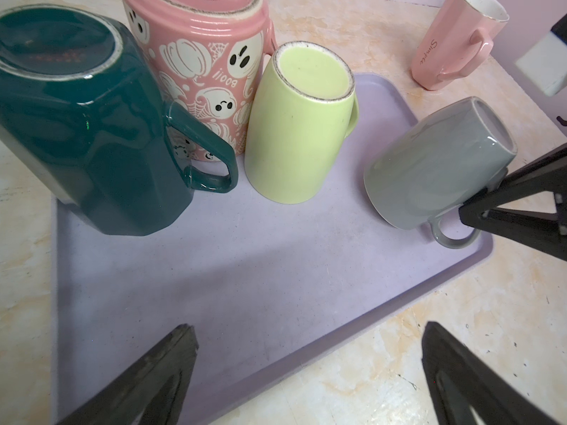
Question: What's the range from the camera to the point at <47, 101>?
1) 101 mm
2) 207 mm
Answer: 1) 101 mm

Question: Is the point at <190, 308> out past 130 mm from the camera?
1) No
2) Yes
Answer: 2) Yes

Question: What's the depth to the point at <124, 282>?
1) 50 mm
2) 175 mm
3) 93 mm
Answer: 2) 175 mm

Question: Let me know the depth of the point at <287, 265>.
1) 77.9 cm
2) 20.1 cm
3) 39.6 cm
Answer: 2) 20.1 cm

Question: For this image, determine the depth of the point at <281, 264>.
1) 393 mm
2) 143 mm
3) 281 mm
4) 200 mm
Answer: 4) 200 mm

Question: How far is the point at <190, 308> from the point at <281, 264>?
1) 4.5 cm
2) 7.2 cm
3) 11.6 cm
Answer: 2) 7.2 cm

